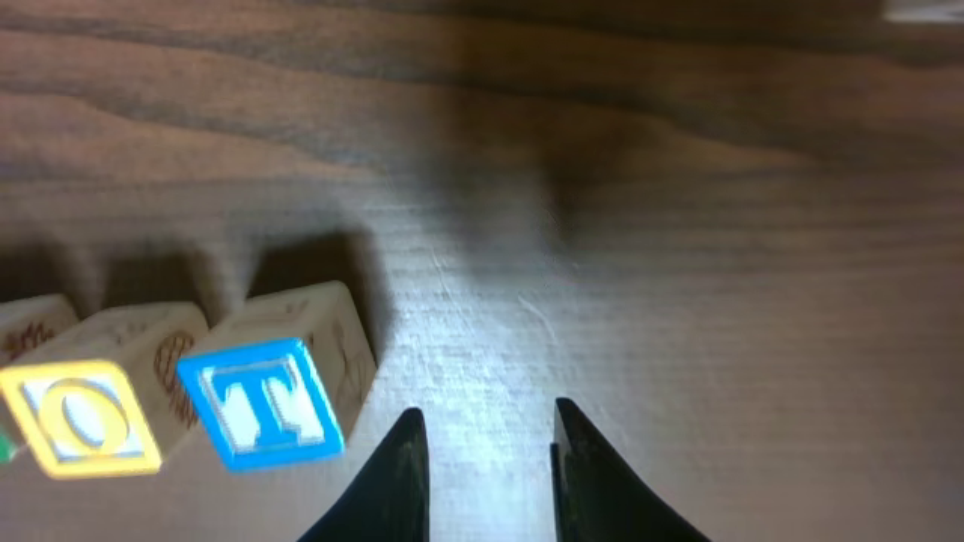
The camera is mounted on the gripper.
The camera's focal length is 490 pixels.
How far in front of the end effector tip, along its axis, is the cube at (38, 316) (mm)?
Approximately 35 mm.
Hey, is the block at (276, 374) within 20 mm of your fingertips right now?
No.
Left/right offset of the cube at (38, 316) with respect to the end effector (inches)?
Left: 4.4 in.
